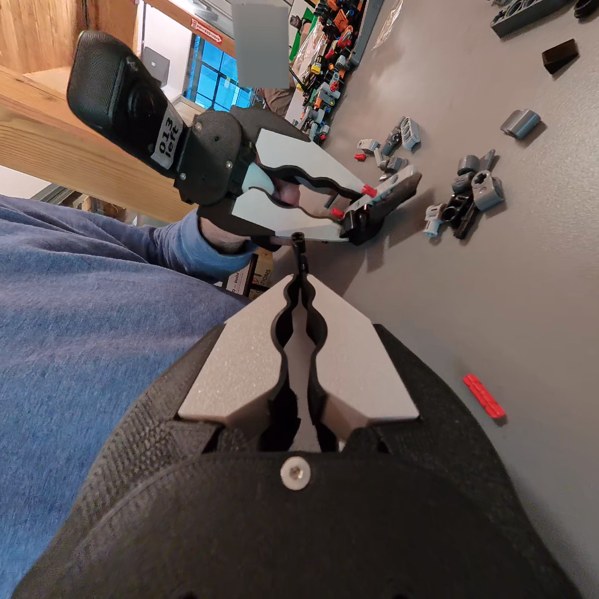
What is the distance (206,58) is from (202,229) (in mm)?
6597

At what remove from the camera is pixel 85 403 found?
0.184 meters

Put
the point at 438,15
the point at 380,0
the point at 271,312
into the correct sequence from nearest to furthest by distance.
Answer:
the point at 271,312
the point at 438,15
the point at 380,0

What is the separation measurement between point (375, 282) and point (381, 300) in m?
0.015

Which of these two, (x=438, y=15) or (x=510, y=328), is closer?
(x=510, y=328)

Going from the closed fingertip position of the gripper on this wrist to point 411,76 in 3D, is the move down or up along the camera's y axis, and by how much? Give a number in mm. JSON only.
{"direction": "up", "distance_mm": 154}

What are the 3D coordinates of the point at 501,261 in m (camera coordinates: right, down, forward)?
(0.079, -0.015, 0.099)

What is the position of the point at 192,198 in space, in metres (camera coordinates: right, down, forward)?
(-0.086, -0.082, 0.203)

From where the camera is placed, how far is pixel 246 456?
0.170ft

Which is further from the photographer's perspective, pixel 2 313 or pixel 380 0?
pixel 380 0

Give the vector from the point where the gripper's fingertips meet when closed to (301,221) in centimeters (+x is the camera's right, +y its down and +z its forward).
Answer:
(0.1, -4.2, 3.2)

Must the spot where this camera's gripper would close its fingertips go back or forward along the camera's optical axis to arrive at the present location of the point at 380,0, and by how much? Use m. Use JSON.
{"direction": "forward", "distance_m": 0.126}

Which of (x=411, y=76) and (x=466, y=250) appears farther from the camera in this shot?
(x=411, y=76)

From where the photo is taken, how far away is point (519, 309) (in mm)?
89

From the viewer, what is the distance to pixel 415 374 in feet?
0.246

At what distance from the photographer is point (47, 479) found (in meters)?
0.158

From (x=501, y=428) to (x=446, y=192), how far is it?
0.111m

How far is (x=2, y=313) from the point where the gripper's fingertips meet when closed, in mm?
240

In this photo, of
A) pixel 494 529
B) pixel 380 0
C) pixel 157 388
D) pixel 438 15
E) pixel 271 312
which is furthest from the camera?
pixel 380 0

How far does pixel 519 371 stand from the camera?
0.084 metres

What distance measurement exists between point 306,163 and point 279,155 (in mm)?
22

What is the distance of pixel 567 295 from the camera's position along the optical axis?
0.259ft

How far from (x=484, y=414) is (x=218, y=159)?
0.224 m

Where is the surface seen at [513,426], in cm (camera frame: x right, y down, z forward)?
(7.0, 4.1, 8.2)

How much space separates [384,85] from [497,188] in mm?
190

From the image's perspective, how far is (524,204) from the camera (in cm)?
9.7

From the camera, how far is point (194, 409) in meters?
0.065
